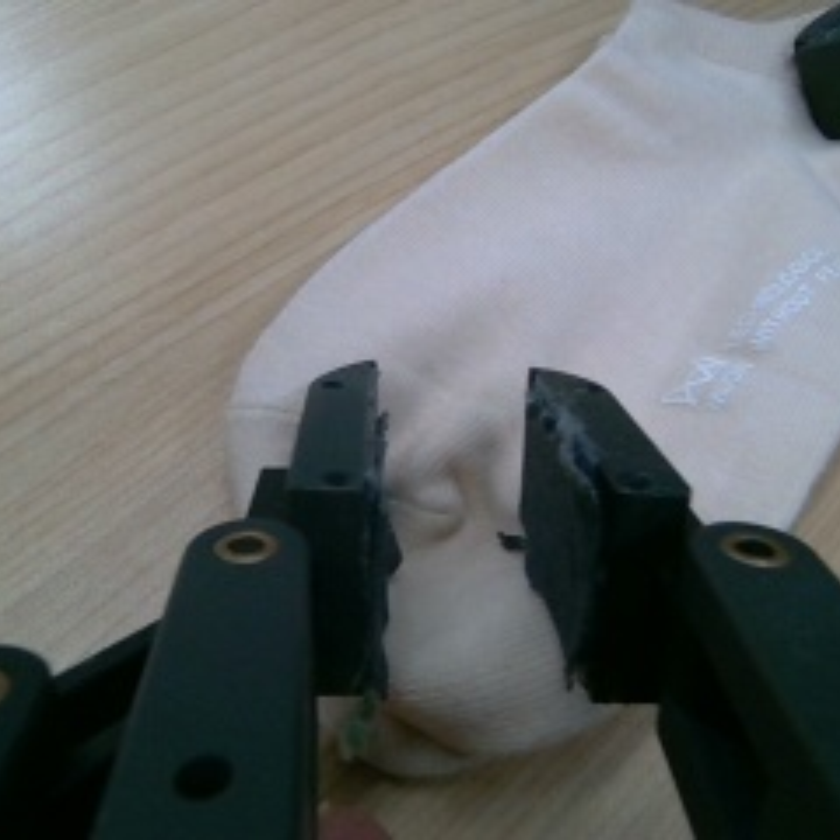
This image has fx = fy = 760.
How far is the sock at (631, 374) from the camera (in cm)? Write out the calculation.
Real size ≈ 8.7 cm
Endpoints: (433, 180), (785, 525)
Size in pixels = √((785 − 433)² + (525 − 180)²) = 493 px
Distance from the camera = focal length × real size / size in pixels = 760 × 8.7 / 493 = 13.4 cm
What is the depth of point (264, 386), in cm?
10.8
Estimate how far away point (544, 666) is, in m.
0.086
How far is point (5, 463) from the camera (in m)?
0.112
